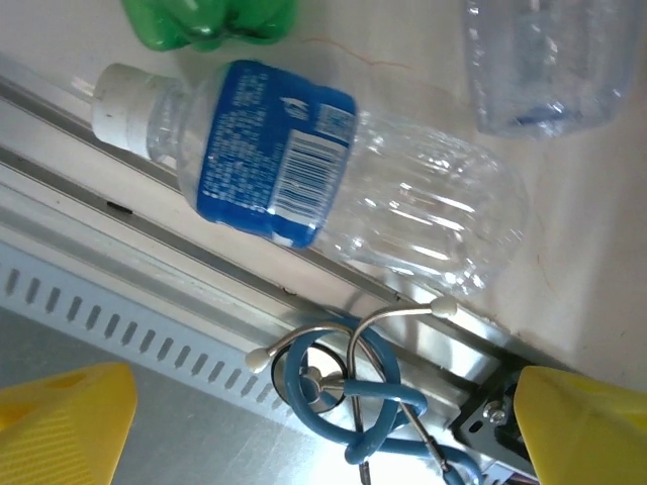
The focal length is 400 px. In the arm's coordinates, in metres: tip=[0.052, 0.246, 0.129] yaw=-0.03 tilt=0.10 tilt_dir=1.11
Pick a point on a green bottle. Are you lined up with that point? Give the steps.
Green bottle: pixel (165, 24)
Where the gripper would land: (316, 223)
Gap right in the picture: about -0.051 m
Gap up in the picture: about 0.085 m
Picture right, in the arm's axes = (cos(yaw), sin(yaw)) = (cos(-0.03), sin(-0.03)) = (1.000, -0.030)
Picture up, in the arm's axes = (-sin(yaw), cos(yaw)) = (0.030, 1.000)
Move = gap right * picture right + gap up * picture up = -0.051 * (1.000, -0.030) + 0.085 * (0.030, 1.000) = (-0.048, 0.087) m
Target = tip + move = (0.052, 0.246) + (-0.048, 0.087) = (0.004, 0.333) m
Length of the move = sqrt((-0.048)^2 + 0.087^2) = 0.099 m
Lined up (within 0.02 m)? 0.099 >= 0.02, so no
